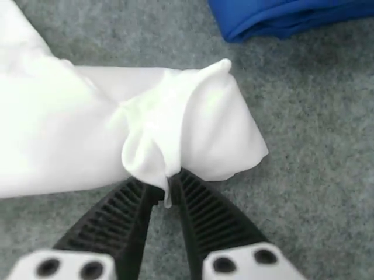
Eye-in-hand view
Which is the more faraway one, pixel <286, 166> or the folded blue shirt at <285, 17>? pixel <286, 166>
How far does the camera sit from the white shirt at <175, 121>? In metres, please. roughly 0.121 metres
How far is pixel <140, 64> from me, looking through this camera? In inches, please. roughly 5.4 inches
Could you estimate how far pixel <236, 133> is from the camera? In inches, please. roughly 4.9 inches
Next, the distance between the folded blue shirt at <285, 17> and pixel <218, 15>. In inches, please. roughly 1.1 inches
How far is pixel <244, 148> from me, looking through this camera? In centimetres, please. roughly 12.5 centimetres
